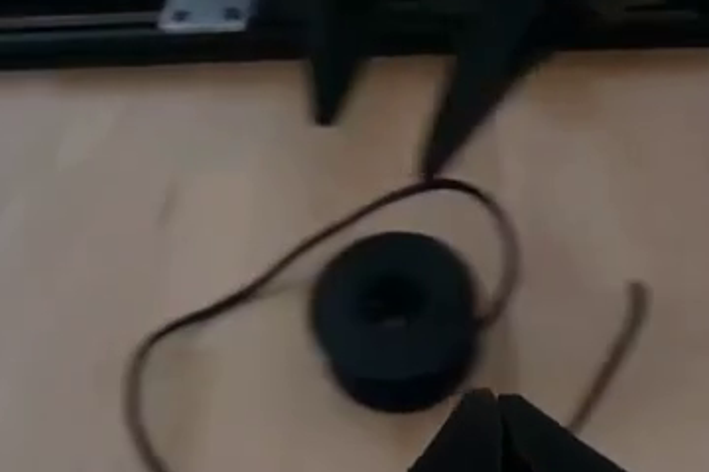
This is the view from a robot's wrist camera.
Q1. Quick one: is the black labelled disc under 0.04m wide?
A1. no

Q2. Can you tell how far the black labelled disc is from the camera?
A2. roughly 0.261m

